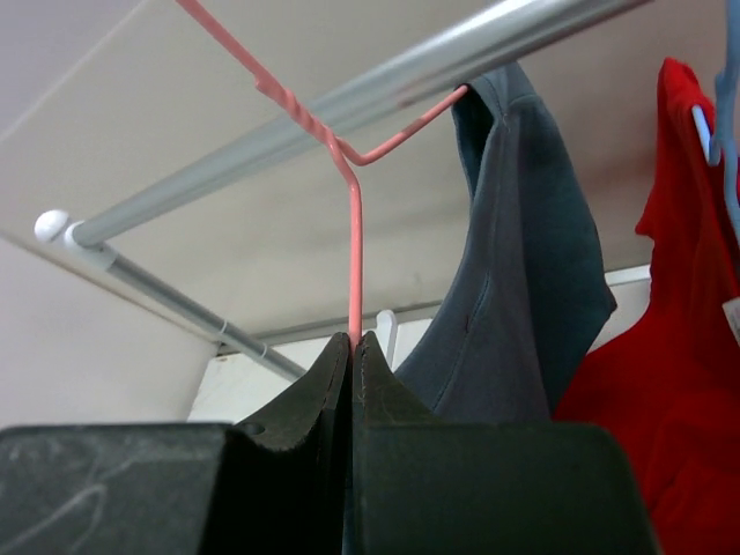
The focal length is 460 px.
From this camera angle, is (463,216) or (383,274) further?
(383,274)

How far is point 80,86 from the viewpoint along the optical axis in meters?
0.49

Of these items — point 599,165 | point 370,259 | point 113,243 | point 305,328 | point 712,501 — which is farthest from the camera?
point 305,328

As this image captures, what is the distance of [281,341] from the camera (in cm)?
95.2

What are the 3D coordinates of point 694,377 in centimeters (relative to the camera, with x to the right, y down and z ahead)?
(32.0, 9.6, 44.9)

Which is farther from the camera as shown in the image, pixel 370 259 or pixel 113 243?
pixel 113 243

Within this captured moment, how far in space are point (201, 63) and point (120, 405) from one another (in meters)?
0.76

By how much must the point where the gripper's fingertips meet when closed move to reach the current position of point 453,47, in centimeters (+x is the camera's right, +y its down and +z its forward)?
(3.2, -9.7, 0.2)

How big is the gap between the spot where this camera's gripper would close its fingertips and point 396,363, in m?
0.61

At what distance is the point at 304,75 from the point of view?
1.434 ft

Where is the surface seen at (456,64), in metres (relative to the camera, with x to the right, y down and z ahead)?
(0.028, -0.073, 0.153)

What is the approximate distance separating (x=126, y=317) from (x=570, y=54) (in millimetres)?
943

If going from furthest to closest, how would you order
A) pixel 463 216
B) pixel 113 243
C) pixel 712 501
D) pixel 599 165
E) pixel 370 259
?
1. pixel 113 243
2. pixel 370 259
3. pixel 463 216
4. pixel 599 165
5. pixel 712 501

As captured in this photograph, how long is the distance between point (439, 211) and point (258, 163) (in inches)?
15.88

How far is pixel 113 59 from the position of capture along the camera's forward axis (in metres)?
0.46

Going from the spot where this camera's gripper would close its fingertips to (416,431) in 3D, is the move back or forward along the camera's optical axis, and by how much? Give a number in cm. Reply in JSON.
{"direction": "back", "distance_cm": 11.6}

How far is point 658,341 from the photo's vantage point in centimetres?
49.6

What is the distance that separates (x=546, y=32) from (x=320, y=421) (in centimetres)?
13.3

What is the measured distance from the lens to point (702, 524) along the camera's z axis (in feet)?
1.32

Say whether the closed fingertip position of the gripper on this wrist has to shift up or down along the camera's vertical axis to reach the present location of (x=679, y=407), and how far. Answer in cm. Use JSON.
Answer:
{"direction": "down", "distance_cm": 10.7}

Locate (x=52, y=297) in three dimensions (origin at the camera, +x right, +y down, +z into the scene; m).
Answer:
(-0.611, 0.032, 0.864)

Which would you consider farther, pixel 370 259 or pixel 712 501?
pixel 370 259

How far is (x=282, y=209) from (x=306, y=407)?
0.59m

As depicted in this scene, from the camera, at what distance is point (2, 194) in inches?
27.48

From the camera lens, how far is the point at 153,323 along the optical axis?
1.01 meters

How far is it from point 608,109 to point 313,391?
1.513 ft

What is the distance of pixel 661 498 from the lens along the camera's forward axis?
425 mm
